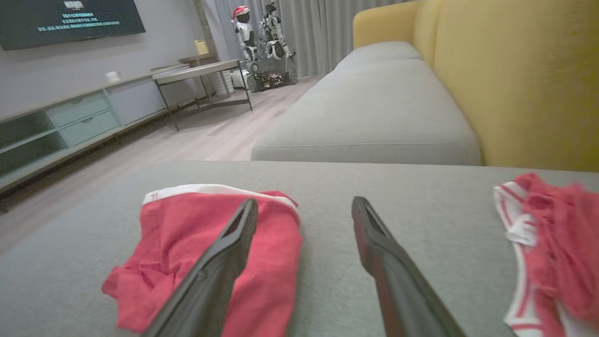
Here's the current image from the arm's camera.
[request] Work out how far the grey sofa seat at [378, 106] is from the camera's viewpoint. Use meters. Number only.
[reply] 0.651
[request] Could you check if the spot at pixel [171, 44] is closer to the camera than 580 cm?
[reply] Yes
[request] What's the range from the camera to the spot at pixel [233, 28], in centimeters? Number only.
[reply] 357.2
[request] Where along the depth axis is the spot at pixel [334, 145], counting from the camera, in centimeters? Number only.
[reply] 56.3
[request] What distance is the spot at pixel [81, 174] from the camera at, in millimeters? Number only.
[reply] 1664
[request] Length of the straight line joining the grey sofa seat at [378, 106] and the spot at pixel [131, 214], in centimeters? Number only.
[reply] 60.6
